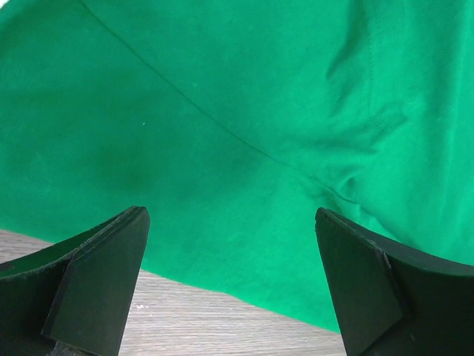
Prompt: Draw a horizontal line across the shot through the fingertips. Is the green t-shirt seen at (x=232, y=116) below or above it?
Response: above

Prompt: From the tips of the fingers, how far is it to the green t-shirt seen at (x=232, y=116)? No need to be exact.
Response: 2in

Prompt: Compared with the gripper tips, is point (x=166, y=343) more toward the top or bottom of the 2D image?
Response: bottom

